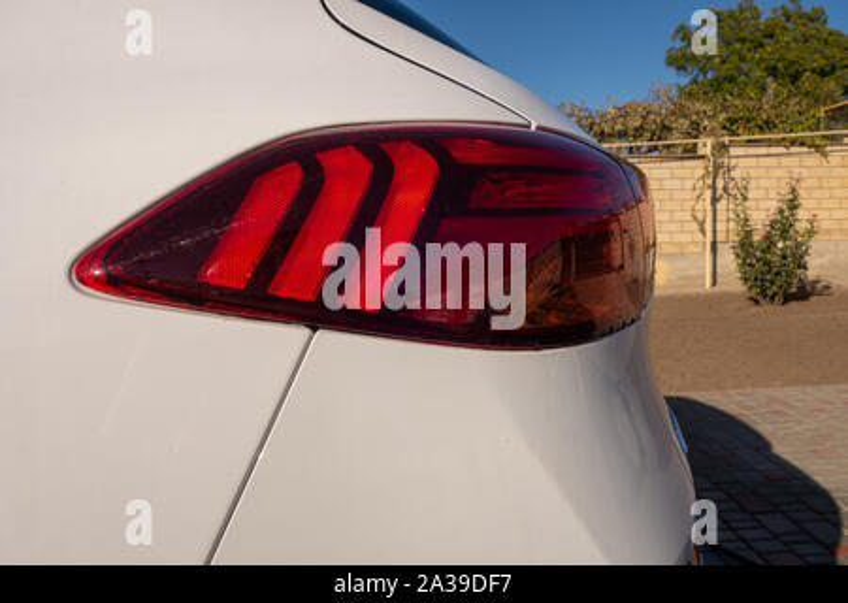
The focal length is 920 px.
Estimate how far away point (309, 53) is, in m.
0.916
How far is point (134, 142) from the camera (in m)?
0.857
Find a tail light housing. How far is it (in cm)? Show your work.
Pixel: (396, 221)
Endpoints: (80, 260), (651, 232)
Span in pixels = sqrt((651 - 80)^2 + (260 - 232)^2) = 572 px
Physical span: about 52.6 cm
Distance = focal length * physical span / span in pixels = 920 * 52.6 / 572 = 84.6 cm
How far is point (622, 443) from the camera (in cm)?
90.7
